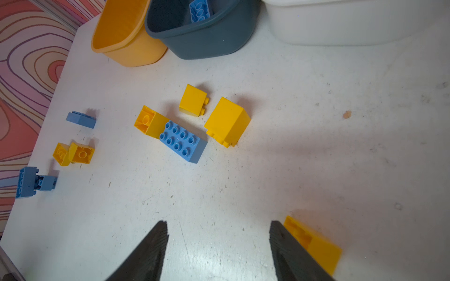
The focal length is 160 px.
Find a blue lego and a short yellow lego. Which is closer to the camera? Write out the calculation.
Blue lego: at (181, 141), depth ≈ 20.8 cm
Short yellow lego: at (227, 123), depth ≈ 16.8 cm
Comparison: 16.8 < 20.8
Closer to the camera: short yellow lego
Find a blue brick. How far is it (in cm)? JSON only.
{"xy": [202, 11], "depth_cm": 24.4}
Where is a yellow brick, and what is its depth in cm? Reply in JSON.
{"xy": [322, 250], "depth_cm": 11.4}
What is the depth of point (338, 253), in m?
0.12
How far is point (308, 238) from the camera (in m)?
0.12
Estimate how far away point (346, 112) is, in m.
0.15
